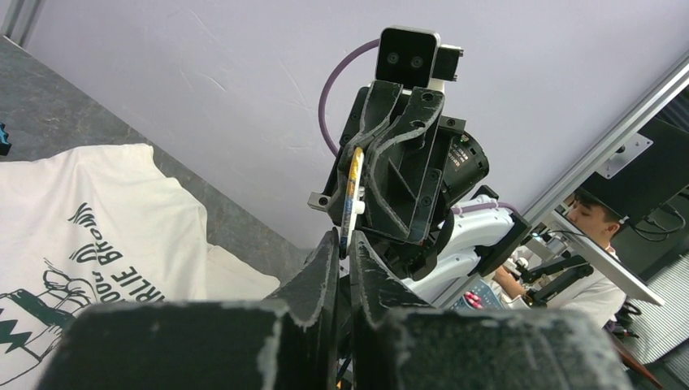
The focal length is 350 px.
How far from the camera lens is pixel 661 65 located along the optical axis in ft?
2.09

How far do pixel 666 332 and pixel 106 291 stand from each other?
4720 mm

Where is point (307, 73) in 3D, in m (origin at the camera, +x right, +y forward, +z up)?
(-0.082, 0.675, 0.236)

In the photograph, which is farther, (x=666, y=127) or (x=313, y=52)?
(x=666, y=127)

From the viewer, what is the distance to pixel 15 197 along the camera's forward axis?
401mm

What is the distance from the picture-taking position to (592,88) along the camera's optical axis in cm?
65.5

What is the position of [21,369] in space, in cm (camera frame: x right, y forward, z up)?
(-26.8, 28.6, -14.2)

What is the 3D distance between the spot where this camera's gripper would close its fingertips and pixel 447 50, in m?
0.18

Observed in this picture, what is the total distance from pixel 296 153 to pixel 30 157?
41.0 centimetres

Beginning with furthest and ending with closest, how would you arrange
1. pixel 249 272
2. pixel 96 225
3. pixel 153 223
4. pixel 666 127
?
pixel 666 127, pixel 249 272, pixel 153 223, pixel 96 225

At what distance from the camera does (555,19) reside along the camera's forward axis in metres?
0.62

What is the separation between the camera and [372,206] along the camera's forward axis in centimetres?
17.7

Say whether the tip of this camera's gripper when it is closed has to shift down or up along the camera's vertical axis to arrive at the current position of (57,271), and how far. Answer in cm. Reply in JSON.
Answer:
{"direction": "down", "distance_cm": 6.2}

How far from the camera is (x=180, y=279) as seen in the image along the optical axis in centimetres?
45.4

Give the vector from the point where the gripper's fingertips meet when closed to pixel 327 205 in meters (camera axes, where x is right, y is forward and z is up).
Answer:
(-0.011, 0.060, 0.013)

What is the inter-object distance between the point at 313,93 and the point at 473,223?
41.0 cm

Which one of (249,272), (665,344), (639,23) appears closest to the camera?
(249,272)

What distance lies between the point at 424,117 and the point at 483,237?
0.32 m

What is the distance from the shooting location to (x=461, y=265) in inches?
19.98

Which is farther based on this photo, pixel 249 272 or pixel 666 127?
pixel 666 127

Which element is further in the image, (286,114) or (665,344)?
(665,344)

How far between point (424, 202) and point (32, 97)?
2.224 ft

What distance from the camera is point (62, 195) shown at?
17.50 inches

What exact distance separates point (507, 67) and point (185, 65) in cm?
61.8

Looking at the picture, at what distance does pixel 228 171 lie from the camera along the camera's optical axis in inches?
29.17

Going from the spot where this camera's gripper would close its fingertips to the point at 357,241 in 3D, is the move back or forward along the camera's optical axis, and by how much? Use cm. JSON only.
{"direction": "back", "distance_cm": 2.3}

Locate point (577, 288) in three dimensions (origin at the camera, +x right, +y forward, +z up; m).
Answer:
(0.847, 1.299, -0.343)
